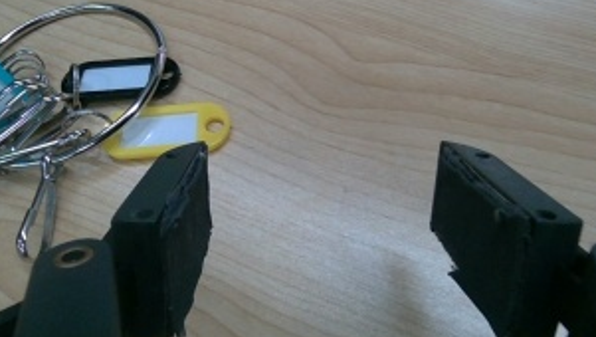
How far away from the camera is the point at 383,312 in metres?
0.127

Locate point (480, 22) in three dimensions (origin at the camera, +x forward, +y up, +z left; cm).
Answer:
(17.8, 6.1, -7.6)

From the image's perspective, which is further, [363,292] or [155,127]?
[155,127]

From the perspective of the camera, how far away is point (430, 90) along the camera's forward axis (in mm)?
163

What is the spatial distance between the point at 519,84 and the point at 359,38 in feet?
0.209

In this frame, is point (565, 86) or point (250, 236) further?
point (565, 86)

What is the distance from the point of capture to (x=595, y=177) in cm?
14.3

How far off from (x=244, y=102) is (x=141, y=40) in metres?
0.060

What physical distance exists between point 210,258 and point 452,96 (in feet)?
0.343

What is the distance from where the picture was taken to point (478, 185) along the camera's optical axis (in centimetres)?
8.3

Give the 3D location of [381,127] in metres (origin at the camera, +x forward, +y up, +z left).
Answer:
(0.156, 0.015, -0.030)

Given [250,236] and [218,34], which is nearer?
[250,236]

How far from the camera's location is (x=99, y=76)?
170 millimetres

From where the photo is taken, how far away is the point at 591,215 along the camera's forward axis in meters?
0.137

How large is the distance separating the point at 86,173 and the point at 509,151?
150 millimetres

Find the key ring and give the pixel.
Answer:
[38,113]

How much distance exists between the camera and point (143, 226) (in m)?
0.066

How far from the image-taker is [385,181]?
14.6 cm
